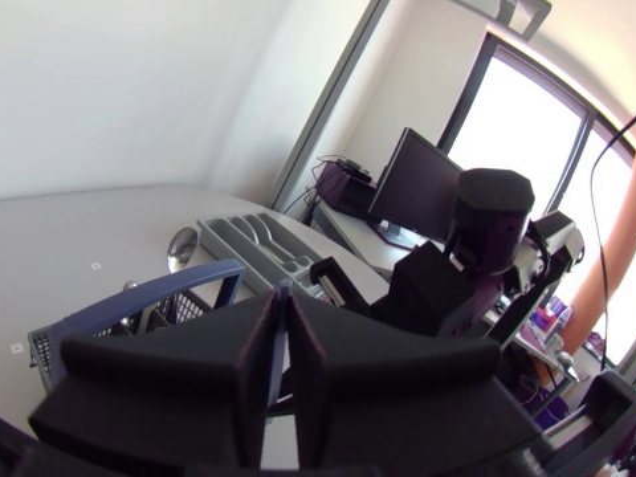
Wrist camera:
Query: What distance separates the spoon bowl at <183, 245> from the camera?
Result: 349 millimetres from the camera.
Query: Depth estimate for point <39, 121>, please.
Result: The depth is 376 millimetres.
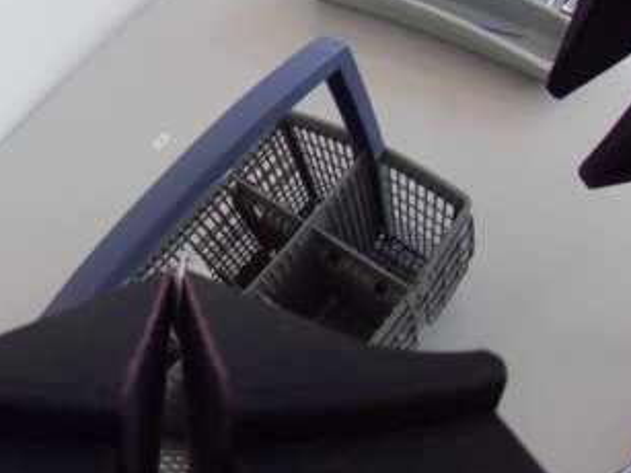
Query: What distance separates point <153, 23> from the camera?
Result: 619 millimetres from the camera.
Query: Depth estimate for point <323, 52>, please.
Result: The depth is 198 millimetres.
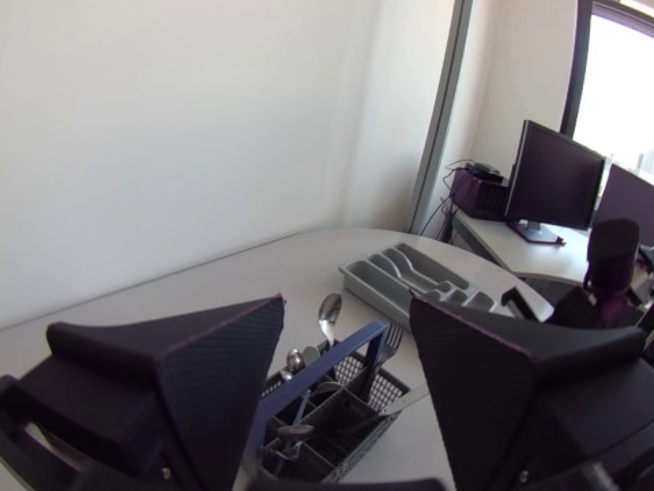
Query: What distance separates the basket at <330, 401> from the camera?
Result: 363 millimetres from the camera.
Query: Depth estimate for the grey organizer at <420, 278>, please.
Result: The depth is 836 millimetres.
